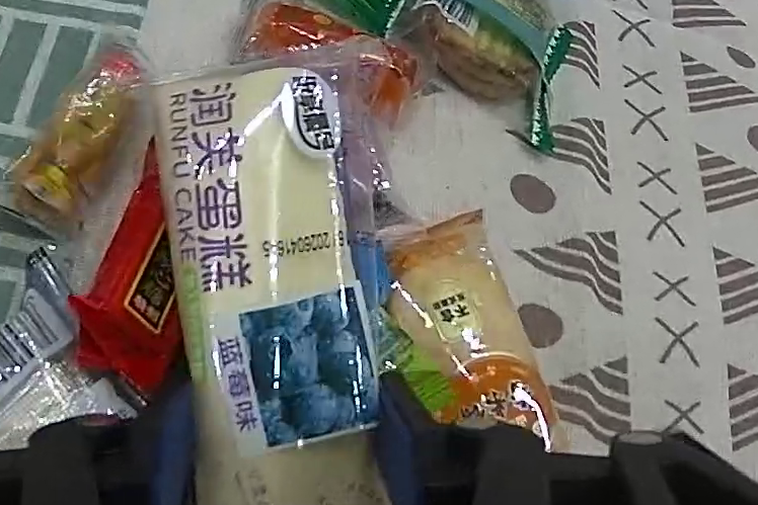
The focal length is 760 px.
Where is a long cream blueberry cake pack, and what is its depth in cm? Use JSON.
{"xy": [262, 261], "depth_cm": 14.5}
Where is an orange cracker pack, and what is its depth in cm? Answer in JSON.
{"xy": [463, 324], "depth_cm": 18.3}
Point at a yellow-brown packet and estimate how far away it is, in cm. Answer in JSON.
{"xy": [78, 150], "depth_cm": 17.5}
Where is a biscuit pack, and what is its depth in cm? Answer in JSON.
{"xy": [484, 23], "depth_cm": 23.3}
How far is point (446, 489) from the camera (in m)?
0.10
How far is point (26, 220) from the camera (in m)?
0.19
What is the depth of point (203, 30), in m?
0.23
